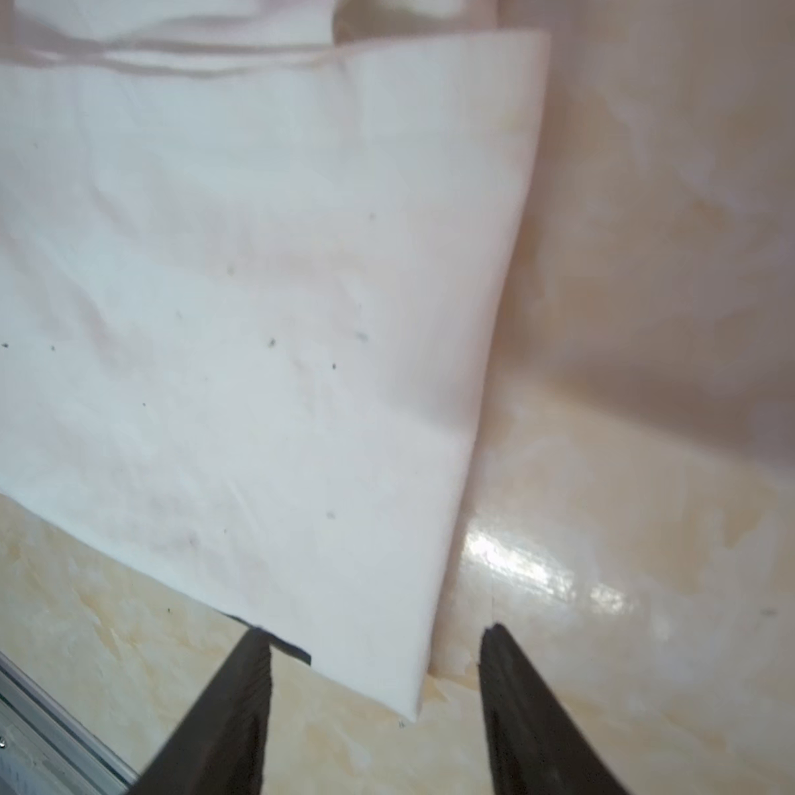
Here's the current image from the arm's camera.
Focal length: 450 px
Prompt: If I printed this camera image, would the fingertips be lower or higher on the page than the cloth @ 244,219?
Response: lower

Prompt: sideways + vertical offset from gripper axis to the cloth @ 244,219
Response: 4.1 cm left, 7.0 cm up

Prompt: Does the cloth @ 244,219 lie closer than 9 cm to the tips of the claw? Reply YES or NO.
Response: NO

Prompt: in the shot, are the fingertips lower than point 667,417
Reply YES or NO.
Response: YES

